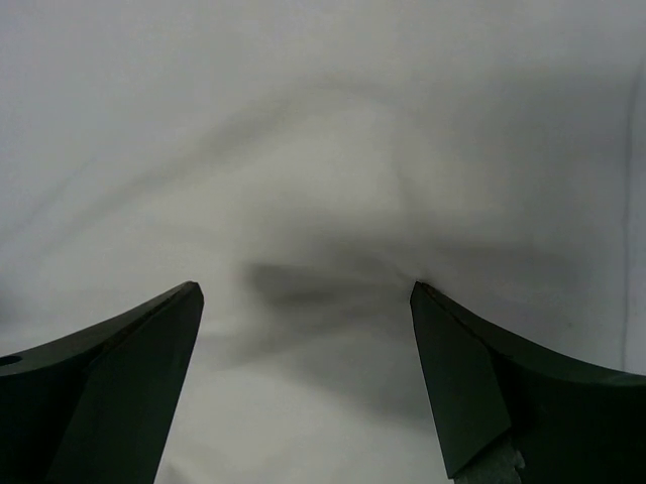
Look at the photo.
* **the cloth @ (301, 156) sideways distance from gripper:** left 0.2 cm
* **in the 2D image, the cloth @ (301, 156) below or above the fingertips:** above
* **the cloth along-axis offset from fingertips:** 3.7 cm
